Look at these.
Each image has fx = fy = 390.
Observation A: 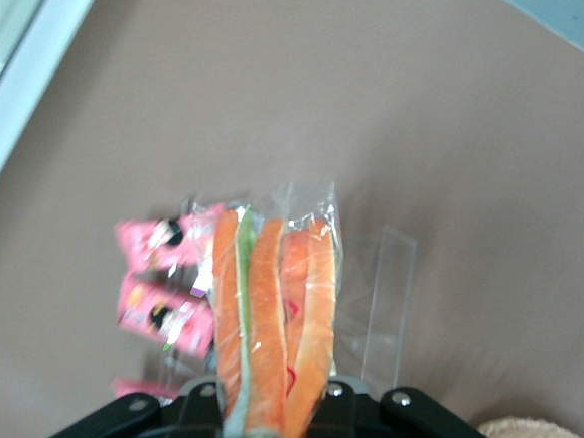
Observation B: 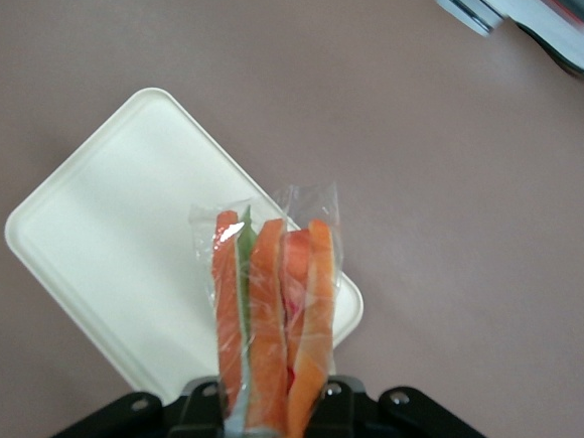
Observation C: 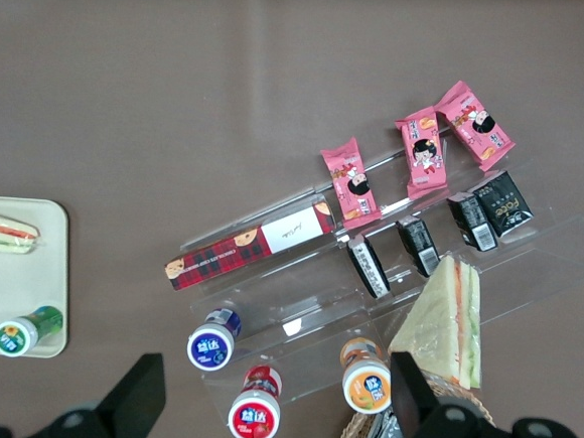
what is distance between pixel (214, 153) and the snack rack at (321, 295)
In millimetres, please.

Pixel (214, 153) and the snack rack at (321, 295) are 285 millimetres apart.

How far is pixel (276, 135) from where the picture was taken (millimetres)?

Pixel (276, 135) sits 617 millimetres from the camera.

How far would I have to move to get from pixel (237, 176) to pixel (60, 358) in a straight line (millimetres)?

The distance from pixel (237, 176) to pixel (60, 358) is 440 millimetres.

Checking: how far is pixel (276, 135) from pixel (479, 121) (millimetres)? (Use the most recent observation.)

The distance from pixel (276, 135) to pixel (479, 121) is 300 millimetres.

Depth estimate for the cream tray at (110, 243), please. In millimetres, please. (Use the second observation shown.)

Seen from the camera, the cream tray at (110, 243) lies at a depth of 471 millimetres.

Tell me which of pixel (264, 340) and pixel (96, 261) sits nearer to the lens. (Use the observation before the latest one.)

Of pixel (264, 340) and pixel (96, 261), nearest the camera position is pixel (264, 340).

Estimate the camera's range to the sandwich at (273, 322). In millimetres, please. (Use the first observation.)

Relative to the camera, the sandwich at (273, 322) sits at a depth of 121 millimetres.

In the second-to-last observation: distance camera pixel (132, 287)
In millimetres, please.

The camera is separated from pixel (132, 287) by 467 millimetres.

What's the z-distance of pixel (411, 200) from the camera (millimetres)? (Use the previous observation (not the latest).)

The camera depth at pixel (411, 200) is 451 millimetres.

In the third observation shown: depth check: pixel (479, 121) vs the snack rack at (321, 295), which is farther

From the camera's viewpoint, the farther of pixel (479, 121) and the snack rack at (321, 295) is the snack rack at (321, 295).

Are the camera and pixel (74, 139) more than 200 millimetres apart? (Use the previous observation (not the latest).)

Yes.

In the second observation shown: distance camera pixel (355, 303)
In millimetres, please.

The distance from the camera to pixel (355, 303) is 445 millimetres.

